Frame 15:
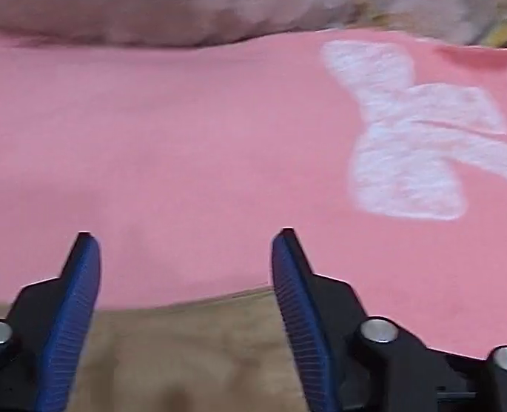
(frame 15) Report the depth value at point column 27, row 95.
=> 42.6 cm.
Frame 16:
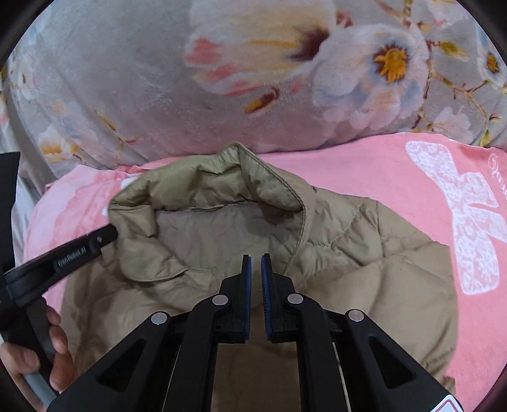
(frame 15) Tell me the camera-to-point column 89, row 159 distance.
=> 37.7 cm.
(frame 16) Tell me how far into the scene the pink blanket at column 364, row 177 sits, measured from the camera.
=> 22.9 cm.
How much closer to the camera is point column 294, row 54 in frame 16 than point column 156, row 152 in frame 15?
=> 22.1 cm.
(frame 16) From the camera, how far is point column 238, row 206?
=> 21.7 cm.
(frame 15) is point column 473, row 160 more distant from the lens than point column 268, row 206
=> Yep.
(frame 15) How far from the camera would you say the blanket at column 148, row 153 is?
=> 38.3 cm.
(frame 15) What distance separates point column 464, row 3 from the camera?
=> 51.1 cm.
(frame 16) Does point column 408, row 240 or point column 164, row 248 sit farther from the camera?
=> Point column 164, row 248.
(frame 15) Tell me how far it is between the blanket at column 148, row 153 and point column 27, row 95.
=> 16.4 cm.
